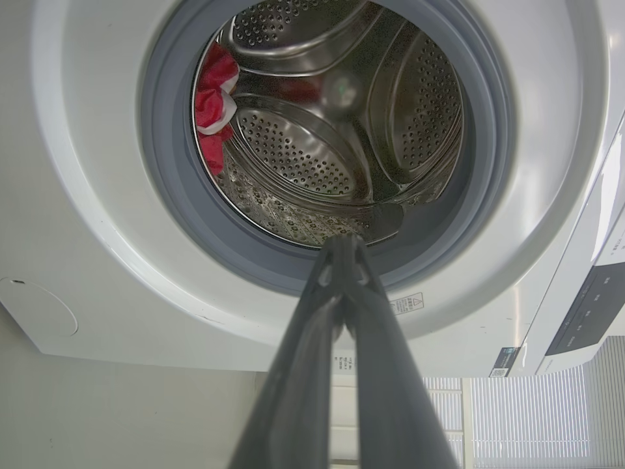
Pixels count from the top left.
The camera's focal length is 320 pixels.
Given pixel 262,159 and pixel 273,243, the farther one from the lens is pixel 262,159.
Given pixel 56,371 and pixel 580,237, the farther one from the lens is pixel 56,371.
Given pixel 489,367 and pixel 20,148, the farther one from the lens is pixel 489,367.
Pixel 224,292 is at a depth of 0.42 metres.
